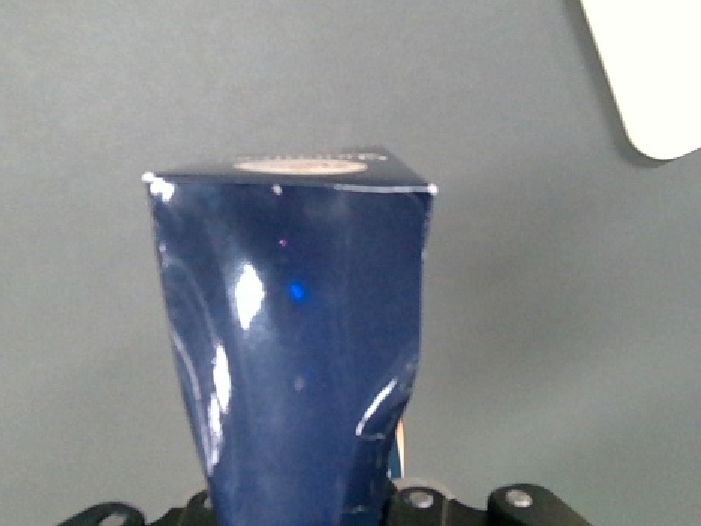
How far does the camera sit from point <596, 276>, in inches? Leave out the unit.

17.5

I want to know how far point <48, 475> is from the camera. Report lengths in inches. Leave out the unit.

17.8

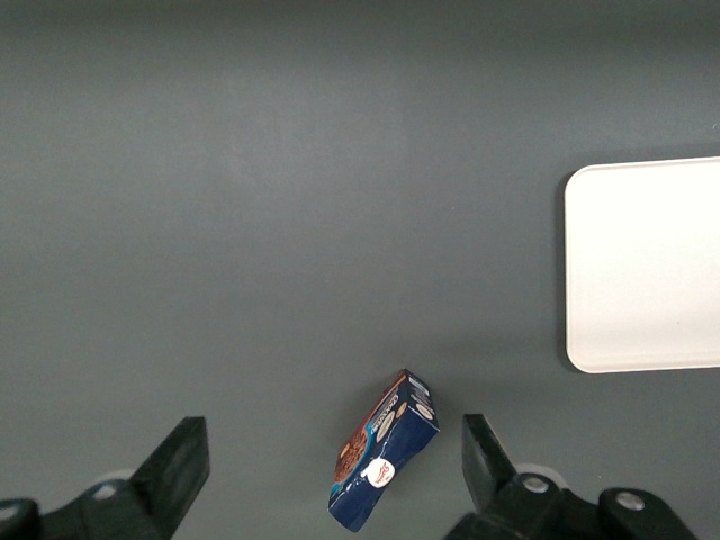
How far does the camera sit from point <110, 506>, in inches? Leave out the unit.

3.9

I want to know how far point <638, 498> is from the camera. Report lengths in inches. Leave out the unit.

3.6

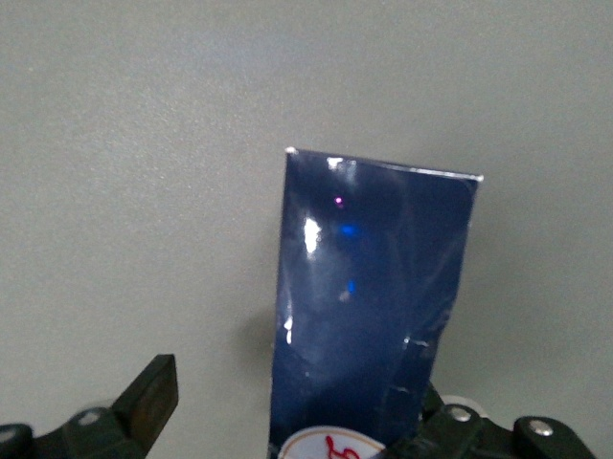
How far does the camera sit from point <182, 187>, in inches? Leave out the unit.

8.6

I want to know how far point <295, 265> is from the camera. Report lengths in inches. Leave out the unit.

3.5

